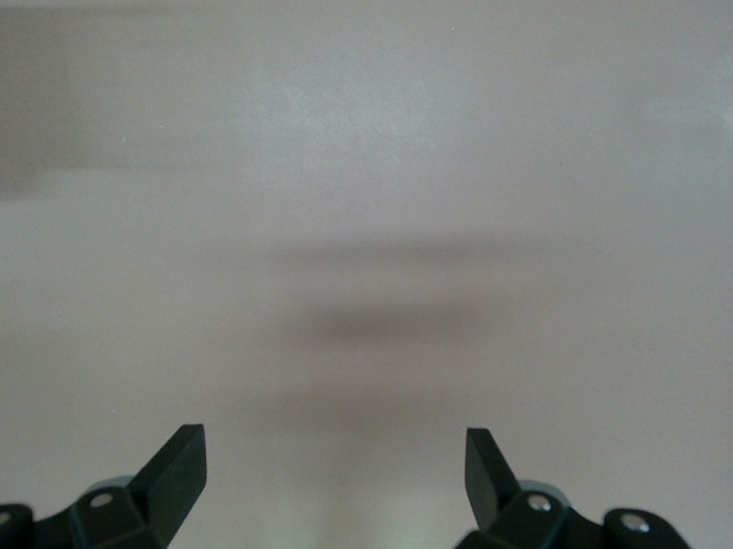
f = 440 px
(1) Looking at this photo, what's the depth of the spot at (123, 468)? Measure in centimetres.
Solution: 60.8 cm.
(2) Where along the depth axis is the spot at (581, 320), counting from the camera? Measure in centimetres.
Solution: 56.2 cm.
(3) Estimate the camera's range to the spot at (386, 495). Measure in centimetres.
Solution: 61.8 cm.
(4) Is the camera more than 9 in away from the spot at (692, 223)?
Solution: Yes.
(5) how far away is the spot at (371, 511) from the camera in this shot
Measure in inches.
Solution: 24.5 in.
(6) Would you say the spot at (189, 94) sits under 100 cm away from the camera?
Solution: Yes.
